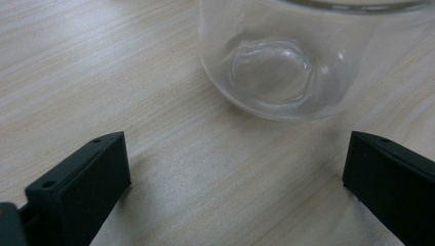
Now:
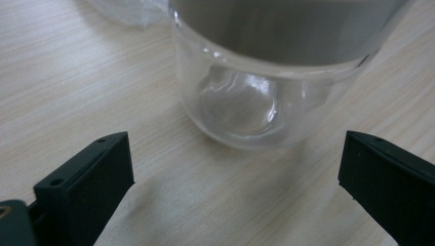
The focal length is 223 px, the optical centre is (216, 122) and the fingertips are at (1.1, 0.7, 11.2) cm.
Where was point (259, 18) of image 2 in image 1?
out of view
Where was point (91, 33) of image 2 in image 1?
out of view
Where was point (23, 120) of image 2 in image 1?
[32, 88]
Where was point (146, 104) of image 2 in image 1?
[162, 70]
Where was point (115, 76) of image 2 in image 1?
[127, 40]
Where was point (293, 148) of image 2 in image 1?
[330, 119]
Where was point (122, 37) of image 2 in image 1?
out of view
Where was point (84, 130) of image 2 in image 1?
[96, 99]
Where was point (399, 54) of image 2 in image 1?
out of view
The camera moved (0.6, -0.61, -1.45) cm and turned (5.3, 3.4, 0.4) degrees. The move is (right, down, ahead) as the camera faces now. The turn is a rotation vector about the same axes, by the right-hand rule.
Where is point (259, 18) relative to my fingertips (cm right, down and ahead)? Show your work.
Match in image 1: out of view, so can't triangulate
Depth ≈ 14.0 cm
Right of the camera = (x - centre x) · depth / focal length = (259 - 216) · 14.0 / 223 = 2.7 cm
Down from the camera = (y - centre y) · depth / focal length = (18 - 122) · 14.0 / 223 = -6.5 cm
Offset = (right, down, depth) - fingertips = (2.7, -6.5, 14.0) - (1.1, 0.7, 11.2) = (1.6, -7.2, 2.8) cm
Would closing now pinch that exact spot? no
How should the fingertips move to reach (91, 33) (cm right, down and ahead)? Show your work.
Match in image 1: out of view, so can't triangulate
Depth ≈ 17.5 cm
Right of the camera = (x - centre x) · depth / focal length = (91 - 216) · 17.5 / 223 = -9.8 cm
Down from the camera = (y - centre y) · depth / focal length = (33 - 122) · 17.5 / 223 = -7.0 cm
Offset = (right, down, depth) - fingertips = (-9.8, -7.0, 17.5) - (1.1, 0.7, 11.2) = (-10.9, -7.7, 6.3) cm
Would closing now pinch that exact spot? no
